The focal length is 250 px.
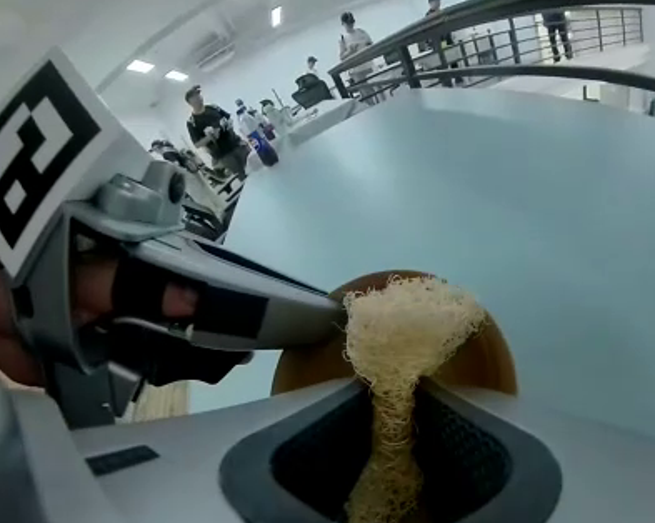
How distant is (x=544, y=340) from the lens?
0.428 feet

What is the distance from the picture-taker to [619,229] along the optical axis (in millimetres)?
131

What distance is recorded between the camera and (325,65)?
469.0 centimetres

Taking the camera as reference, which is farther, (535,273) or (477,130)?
(477,130)

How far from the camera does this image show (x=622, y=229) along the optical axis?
12.8 centimetres

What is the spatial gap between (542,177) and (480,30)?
15.803 ft

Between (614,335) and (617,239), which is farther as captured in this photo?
(617,239)

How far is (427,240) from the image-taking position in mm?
261

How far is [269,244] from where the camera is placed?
1.529 feet

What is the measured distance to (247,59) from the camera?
15.178 ft

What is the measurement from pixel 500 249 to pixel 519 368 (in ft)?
0.39

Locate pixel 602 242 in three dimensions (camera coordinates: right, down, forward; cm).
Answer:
(23.9, -1.6, 13.7)

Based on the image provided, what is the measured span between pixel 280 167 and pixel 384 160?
19.80 inches

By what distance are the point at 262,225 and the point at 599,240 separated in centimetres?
56.2

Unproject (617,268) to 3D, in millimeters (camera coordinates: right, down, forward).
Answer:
(229, 9, 117)

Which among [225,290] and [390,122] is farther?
[390,122]

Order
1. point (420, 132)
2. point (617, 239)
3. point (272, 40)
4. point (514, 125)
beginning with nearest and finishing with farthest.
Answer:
point (617, 239) → point (514, 125) → point (420, 132) → point (272, 40)

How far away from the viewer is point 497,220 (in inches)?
8.77

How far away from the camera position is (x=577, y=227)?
0.526 ft

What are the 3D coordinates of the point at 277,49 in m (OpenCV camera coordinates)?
(-1.322, -4.507, 4.530)

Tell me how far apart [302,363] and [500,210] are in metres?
0.25

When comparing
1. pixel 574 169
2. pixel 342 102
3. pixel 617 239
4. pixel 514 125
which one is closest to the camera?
pixel 617 239

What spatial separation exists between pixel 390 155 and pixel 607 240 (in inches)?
16.31
